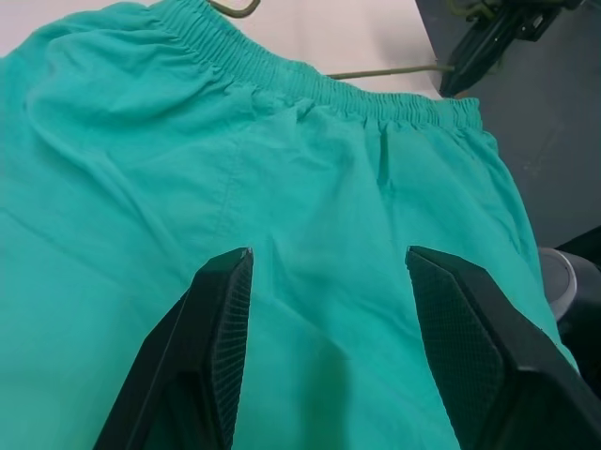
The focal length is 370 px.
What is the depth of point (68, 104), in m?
0.179
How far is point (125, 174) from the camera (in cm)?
17.2
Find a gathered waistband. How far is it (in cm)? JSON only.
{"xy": [205, 32], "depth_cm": 22.7}
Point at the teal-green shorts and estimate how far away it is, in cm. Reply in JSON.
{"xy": [165, 145], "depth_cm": 19.2}
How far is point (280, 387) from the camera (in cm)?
13.5
